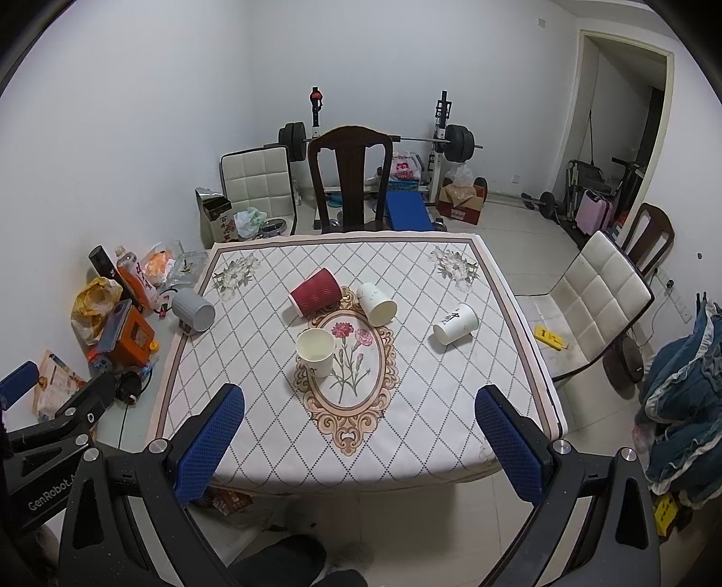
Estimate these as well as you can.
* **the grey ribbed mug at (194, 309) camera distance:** 57.4 cm
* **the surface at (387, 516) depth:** 86.0 cm
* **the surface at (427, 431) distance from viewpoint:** 47.4 cm
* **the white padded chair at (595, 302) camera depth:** 82.4 cm
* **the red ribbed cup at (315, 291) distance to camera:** 62.0 cm
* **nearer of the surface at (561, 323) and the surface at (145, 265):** the surface at (145, 265)
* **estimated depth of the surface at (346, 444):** 46.1 cm
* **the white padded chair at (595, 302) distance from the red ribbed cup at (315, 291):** 107.6 cm
